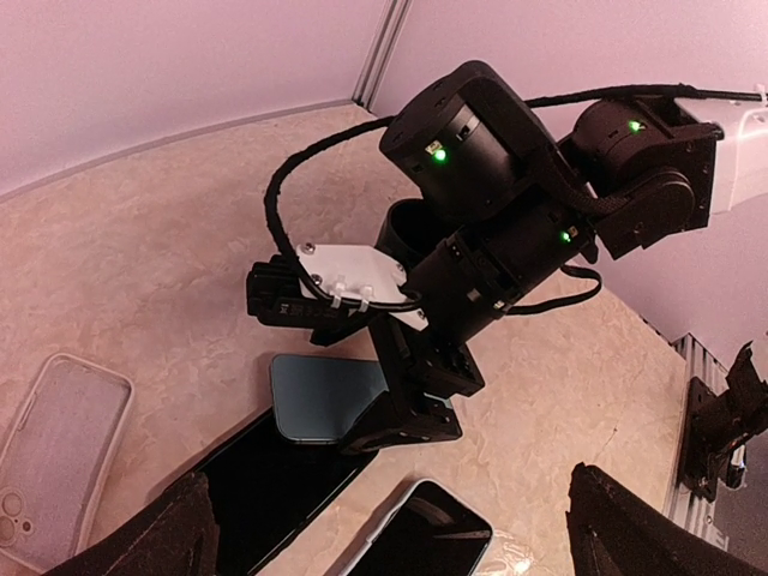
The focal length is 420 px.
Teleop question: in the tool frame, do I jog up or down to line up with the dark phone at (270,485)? The gripper should go down.
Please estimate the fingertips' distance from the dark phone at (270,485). Something like 18.4cm.
